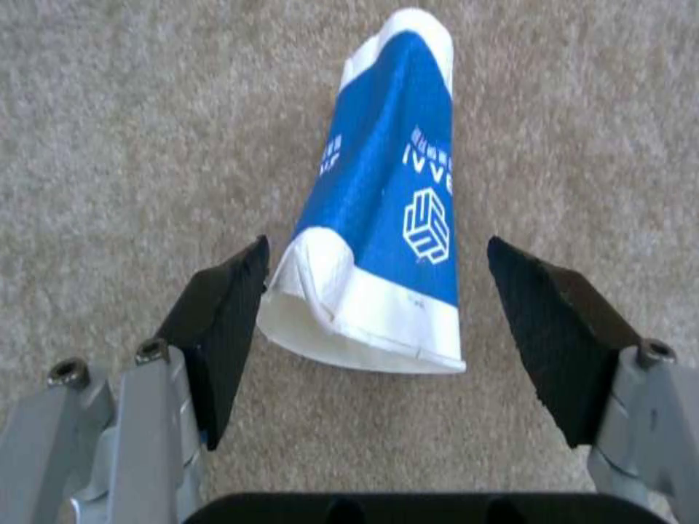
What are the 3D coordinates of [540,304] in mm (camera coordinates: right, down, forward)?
(58, 10, 106)

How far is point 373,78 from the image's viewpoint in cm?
16.6

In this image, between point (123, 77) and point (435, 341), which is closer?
point (435, 341)

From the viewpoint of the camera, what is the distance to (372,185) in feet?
0.481

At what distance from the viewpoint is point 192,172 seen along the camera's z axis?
0.202m

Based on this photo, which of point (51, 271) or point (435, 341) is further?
point (51, 271)

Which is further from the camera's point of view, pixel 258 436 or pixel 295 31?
pixel 295 31

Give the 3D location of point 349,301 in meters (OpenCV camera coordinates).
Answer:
(0.000, 0.012, 0.138)

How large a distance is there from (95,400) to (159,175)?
146 millimetres

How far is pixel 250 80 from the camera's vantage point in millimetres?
215

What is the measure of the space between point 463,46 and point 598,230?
11.6cm

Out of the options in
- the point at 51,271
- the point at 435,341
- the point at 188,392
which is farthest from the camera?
the point at 51,271

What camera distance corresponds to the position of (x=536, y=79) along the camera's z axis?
8.76 inches

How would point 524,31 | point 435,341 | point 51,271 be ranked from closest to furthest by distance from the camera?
point 435,341, point 51,271, point 524,31

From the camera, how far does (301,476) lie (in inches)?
7.10

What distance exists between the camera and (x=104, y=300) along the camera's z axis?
186 millimetres

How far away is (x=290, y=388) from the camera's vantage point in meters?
0.187

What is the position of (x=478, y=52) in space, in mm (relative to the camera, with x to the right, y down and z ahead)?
(81, -100, 224)

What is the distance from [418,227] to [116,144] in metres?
0.175

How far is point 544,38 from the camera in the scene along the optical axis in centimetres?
22.8

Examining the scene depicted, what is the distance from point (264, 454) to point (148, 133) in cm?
15.1

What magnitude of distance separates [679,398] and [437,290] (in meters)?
0.096

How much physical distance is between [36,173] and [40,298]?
55mm
